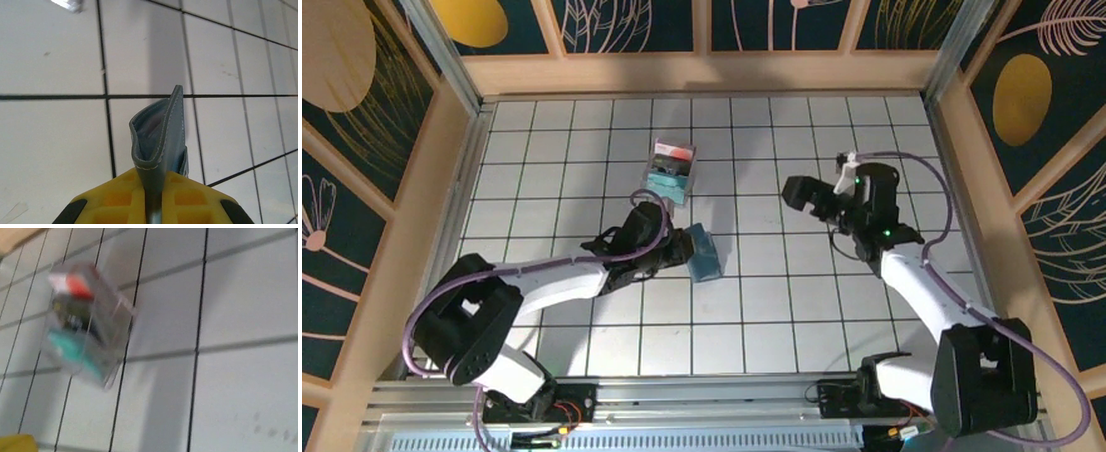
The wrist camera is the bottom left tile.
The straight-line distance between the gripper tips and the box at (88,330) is 267 millimeters.
